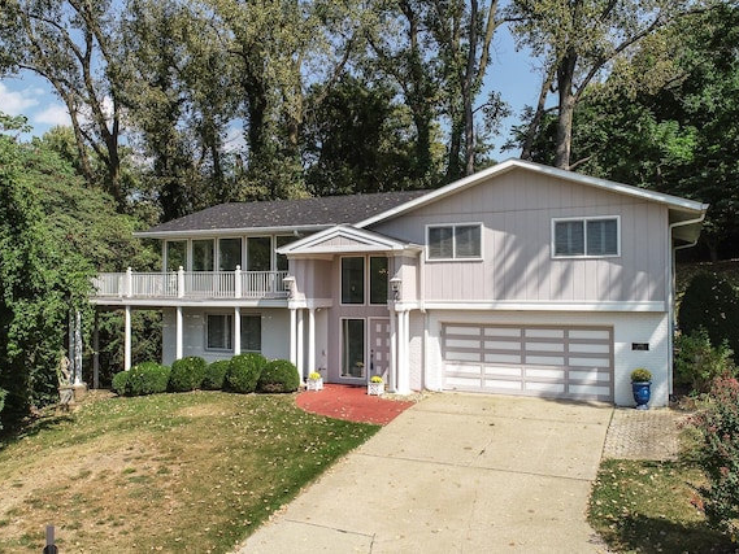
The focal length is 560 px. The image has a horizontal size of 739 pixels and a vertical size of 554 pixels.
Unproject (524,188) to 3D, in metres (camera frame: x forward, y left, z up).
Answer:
(15.49, -4.22, 2.41)

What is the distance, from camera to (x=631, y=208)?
14345 mm

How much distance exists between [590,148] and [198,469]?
29584mm

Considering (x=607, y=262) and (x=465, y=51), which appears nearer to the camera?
(x=607, y=262)

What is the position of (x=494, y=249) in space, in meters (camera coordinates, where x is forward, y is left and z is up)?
(15.81, -3.48, 0.76)

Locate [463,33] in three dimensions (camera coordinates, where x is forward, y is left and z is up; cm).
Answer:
(3360, -555, 1451)

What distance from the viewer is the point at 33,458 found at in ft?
39.0

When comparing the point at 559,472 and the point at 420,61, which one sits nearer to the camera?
the point at 559,472

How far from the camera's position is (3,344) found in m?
13.4

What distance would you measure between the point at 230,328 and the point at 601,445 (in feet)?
44.3

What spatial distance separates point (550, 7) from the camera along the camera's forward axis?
24.6 m

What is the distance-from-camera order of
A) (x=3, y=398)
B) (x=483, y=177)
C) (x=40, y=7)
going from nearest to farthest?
(x=3, y=398) < (x=483, y=177) < (x=40, y=7)

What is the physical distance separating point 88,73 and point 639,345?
109 feet

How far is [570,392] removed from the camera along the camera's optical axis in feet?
50.1

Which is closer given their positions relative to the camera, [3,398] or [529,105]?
[3,398]

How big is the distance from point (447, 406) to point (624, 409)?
434 centimetres

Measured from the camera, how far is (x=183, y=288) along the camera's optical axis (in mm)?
19657

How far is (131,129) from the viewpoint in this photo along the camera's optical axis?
110 ft

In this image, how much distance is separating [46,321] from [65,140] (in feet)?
108

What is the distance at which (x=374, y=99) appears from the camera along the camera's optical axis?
1443 inches

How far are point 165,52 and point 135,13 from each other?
2.71m

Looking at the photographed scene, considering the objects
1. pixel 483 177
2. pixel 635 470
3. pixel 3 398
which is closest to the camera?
pixel 635 470

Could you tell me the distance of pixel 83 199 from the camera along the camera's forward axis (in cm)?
2551
